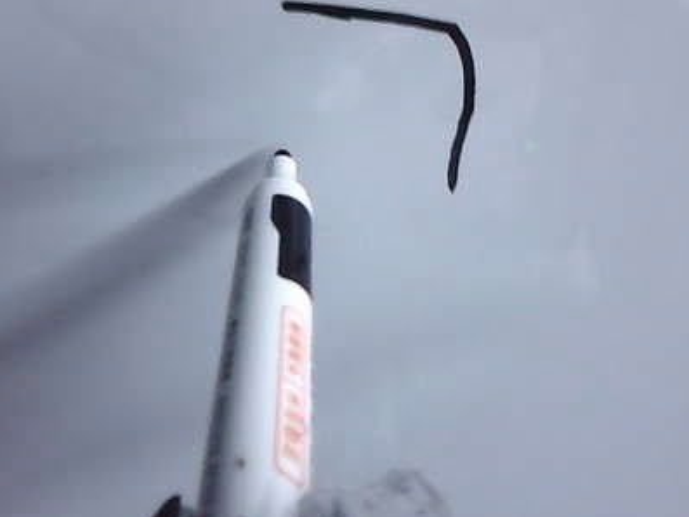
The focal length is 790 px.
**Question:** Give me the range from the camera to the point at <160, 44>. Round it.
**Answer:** around 19 cm

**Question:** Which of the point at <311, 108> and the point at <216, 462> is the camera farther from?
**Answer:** the point at <311, 108>

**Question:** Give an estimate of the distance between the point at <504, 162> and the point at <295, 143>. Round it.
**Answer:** around 5 cm

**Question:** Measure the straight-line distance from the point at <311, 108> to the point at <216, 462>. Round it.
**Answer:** around 11 cm

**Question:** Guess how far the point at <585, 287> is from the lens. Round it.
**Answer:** around 21 cm

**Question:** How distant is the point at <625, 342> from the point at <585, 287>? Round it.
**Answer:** around 2 cm

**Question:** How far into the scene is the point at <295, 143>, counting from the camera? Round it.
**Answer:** around 20 cm

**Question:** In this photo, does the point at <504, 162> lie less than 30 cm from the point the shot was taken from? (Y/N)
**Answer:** Y

